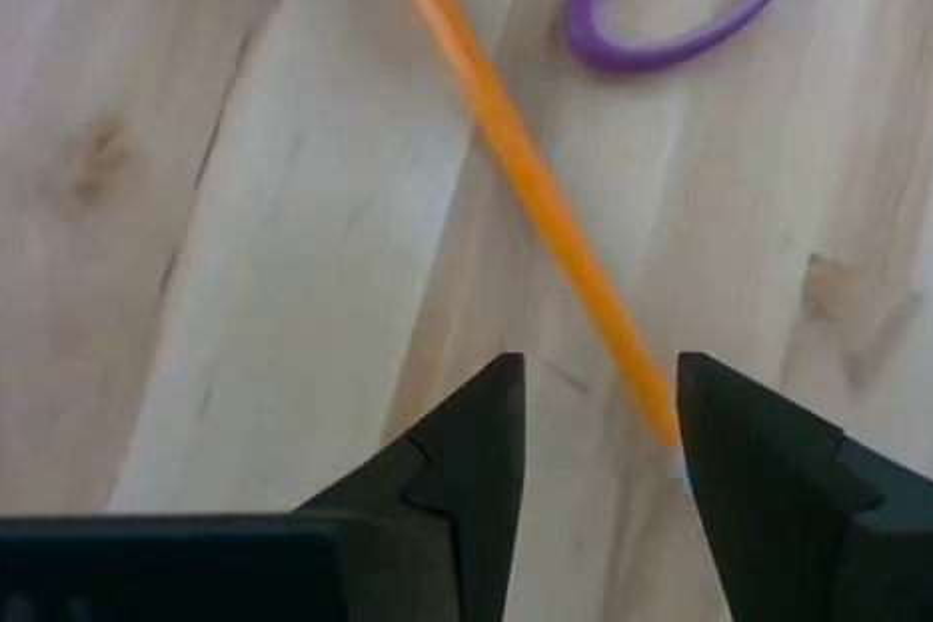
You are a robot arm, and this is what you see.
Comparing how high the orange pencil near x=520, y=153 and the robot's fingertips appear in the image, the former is higher.
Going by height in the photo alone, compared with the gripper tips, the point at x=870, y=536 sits lower.
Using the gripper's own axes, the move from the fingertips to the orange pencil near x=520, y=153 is 1.6 cm left, 3.1 cm up and 4.2 cm forward.
